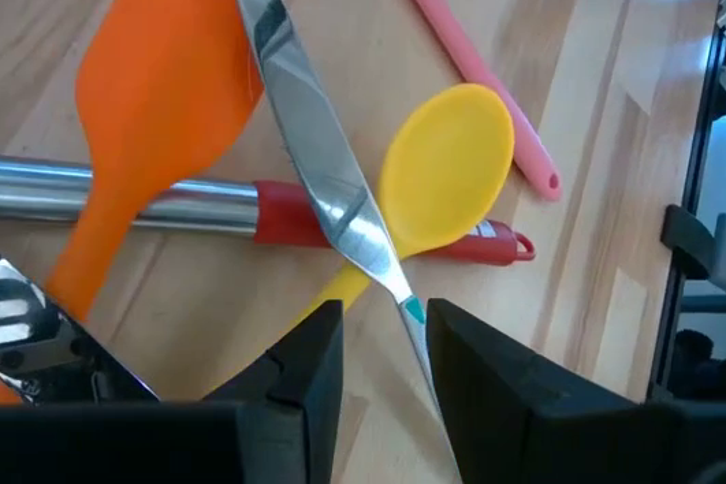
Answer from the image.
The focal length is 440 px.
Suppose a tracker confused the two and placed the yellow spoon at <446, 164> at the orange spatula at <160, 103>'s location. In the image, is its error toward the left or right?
left
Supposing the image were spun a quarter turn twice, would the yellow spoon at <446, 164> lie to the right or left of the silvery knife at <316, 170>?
left
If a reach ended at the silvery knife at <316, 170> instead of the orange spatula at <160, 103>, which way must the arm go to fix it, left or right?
left
